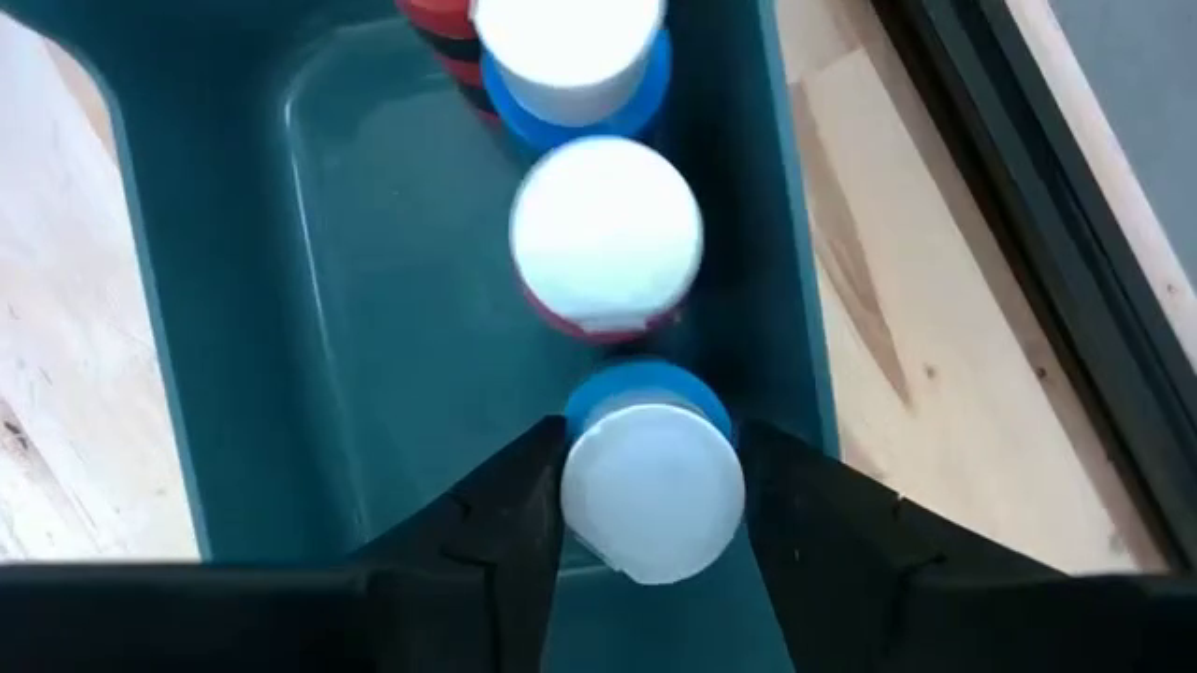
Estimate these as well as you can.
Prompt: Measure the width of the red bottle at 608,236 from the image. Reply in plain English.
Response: 2.8 cm

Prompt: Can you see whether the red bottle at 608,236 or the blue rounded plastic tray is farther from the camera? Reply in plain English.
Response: That's the blue rounded plastic tray.

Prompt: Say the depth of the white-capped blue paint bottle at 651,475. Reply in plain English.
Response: Close to 8.8 cm.

